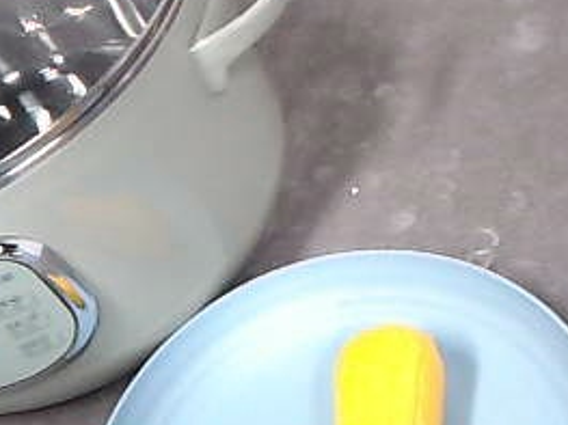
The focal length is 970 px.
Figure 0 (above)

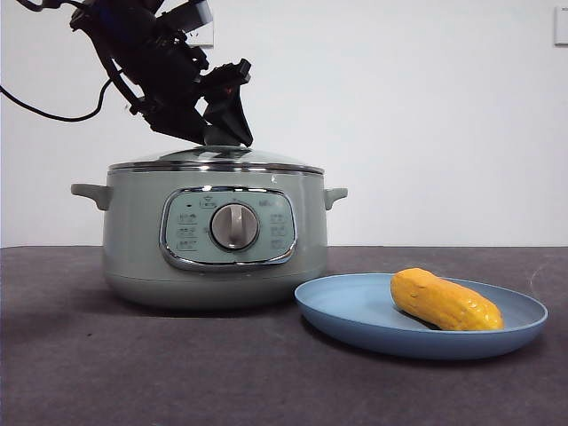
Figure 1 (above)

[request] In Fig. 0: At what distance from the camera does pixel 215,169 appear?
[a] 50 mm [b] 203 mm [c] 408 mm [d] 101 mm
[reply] c
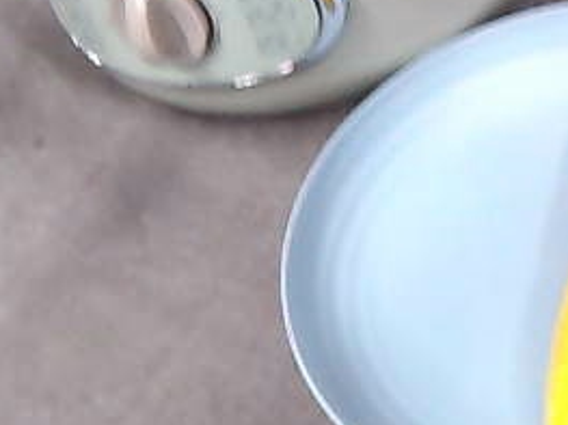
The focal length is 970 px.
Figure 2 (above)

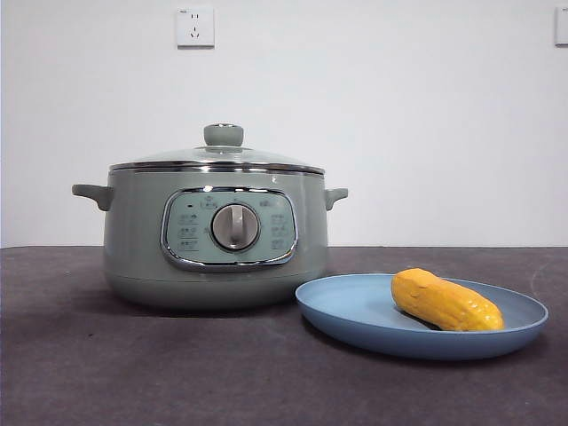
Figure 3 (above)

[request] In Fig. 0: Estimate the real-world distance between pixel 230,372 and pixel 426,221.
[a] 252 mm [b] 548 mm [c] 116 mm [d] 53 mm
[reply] c
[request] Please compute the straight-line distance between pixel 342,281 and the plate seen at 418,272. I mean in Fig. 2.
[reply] 28 mm
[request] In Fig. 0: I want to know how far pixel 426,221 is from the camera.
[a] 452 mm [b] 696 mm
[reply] a
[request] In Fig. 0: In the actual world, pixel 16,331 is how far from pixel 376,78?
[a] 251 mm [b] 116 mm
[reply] a
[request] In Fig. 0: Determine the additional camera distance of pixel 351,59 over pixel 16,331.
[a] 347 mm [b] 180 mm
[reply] b
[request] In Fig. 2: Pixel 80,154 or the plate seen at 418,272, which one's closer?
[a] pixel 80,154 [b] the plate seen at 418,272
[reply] b
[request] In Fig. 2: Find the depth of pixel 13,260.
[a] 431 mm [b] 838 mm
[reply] a
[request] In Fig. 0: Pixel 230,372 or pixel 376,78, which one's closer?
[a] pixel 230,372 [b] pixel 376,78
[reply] a
